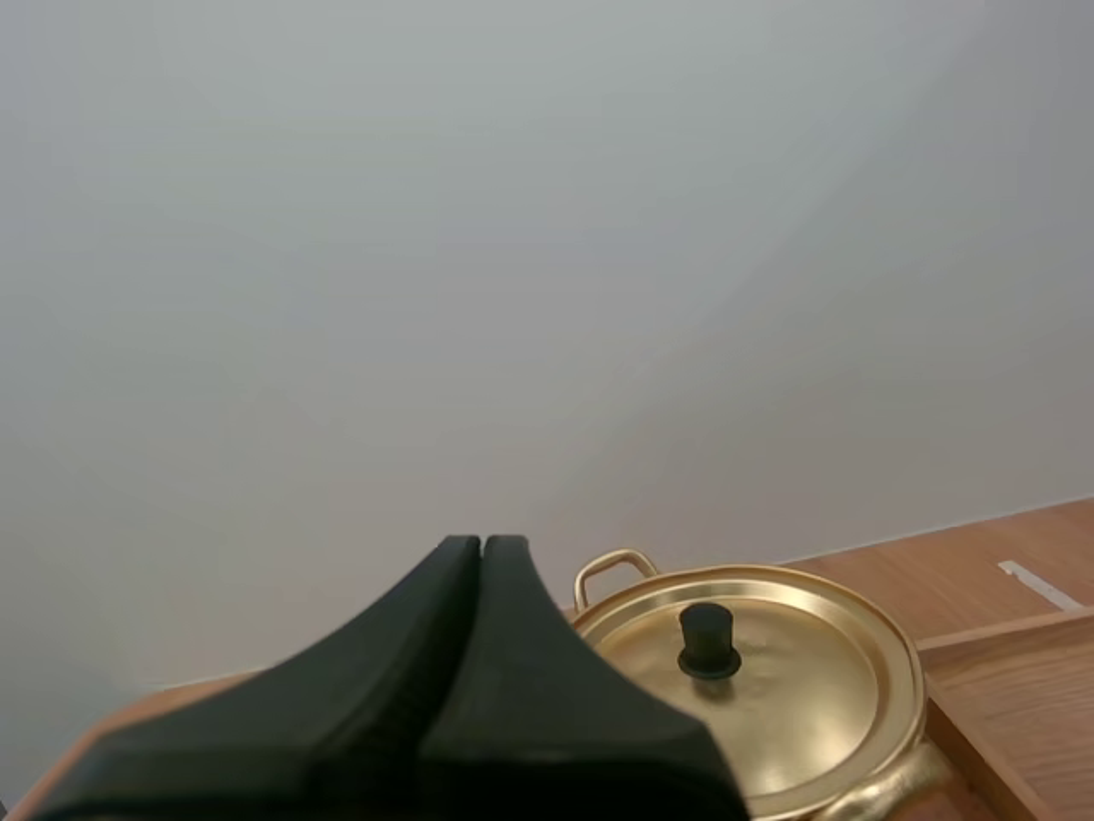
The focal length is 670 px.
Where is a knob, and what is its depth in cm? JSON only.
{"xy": [705, 638], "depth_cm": 28.4}
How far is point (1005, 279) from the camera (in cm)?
46.2
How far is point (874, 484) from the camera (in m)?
0.499
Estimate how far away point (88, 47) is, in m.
0.395
